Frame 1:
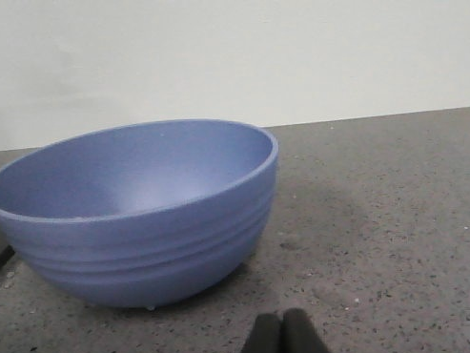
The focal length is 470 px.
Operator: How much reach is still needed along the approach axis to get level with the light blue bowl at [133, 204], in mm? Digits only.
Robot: 202
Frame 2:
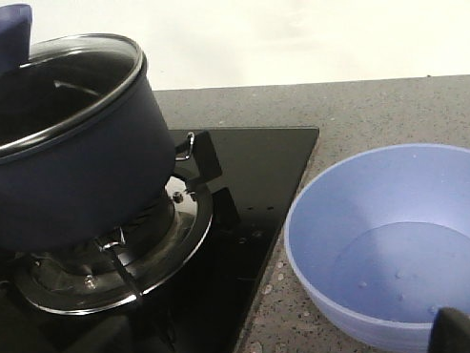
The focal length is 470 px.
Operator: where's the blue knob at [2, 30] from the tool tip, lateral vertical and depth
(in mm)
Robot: left by 170, up by 78, forward by 212
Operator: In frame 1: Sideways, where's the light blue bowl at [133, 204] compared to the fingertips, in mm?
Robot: left by 100
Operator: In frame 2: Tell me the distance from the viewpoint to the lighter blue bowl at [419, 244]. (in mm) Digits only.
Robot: 332
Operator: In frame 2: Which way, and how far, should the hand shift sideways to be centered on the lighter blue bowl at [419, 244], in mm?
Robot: right by 98
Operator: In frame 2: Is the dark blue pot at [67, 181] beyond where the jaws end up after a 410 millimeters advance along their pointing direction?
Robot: no
